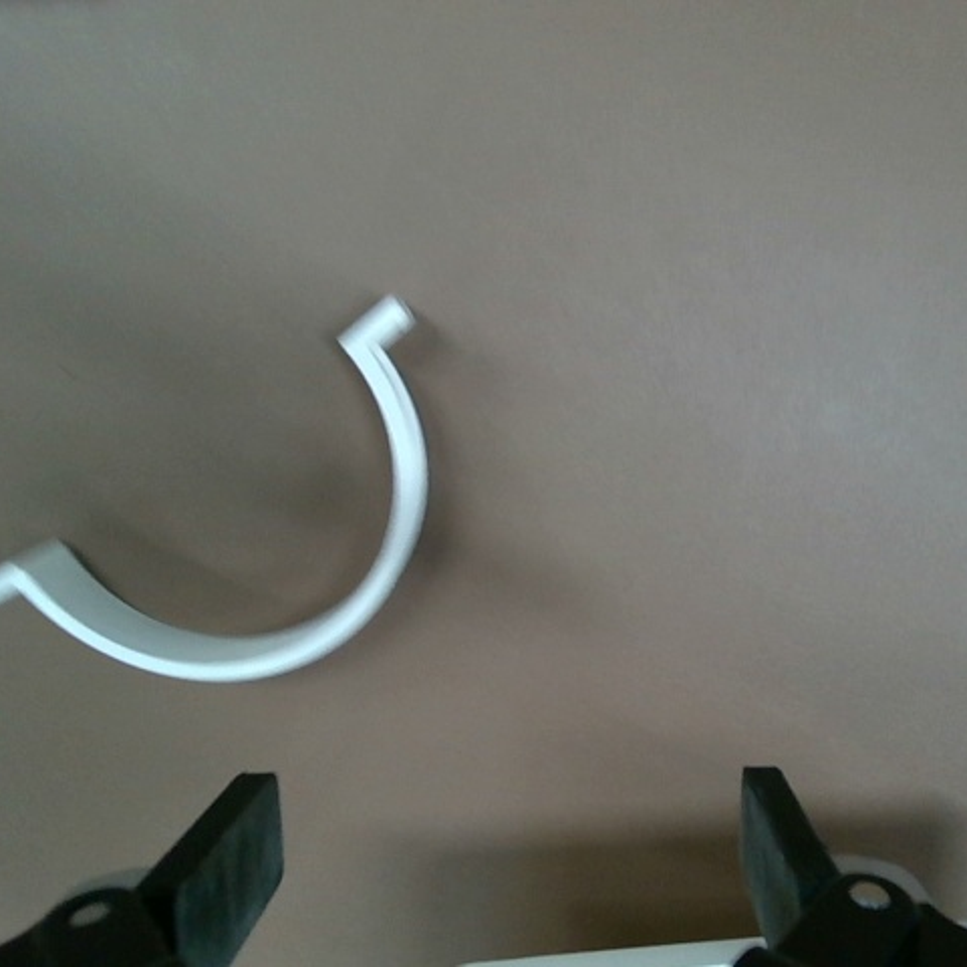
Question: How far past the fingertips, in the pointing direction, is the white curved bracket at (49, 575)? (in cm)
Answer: 13.8

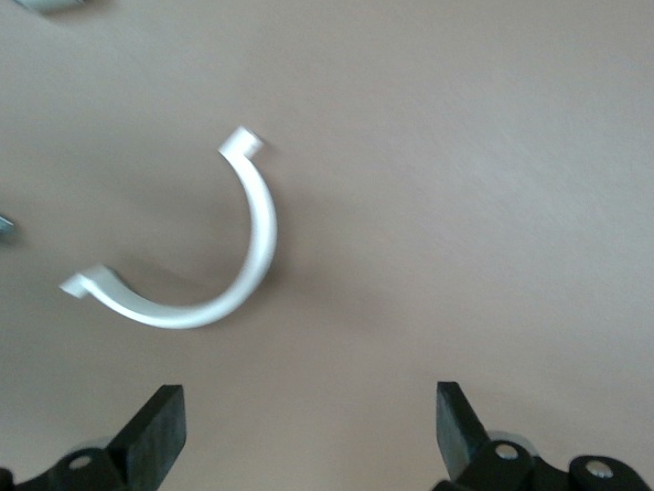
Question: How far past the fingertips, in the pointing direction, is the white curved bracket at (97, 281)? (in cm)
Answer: 17.7

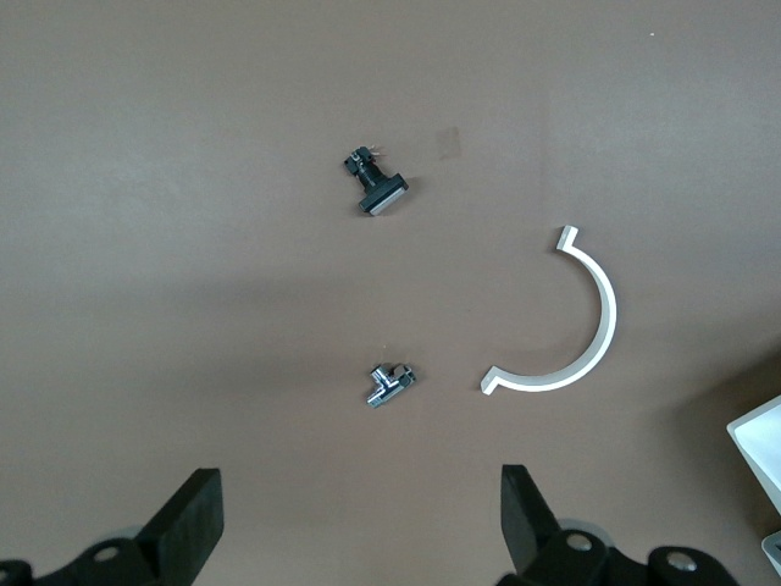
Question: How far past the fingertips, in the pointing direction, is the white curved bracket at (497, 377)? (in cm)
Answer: 33.4

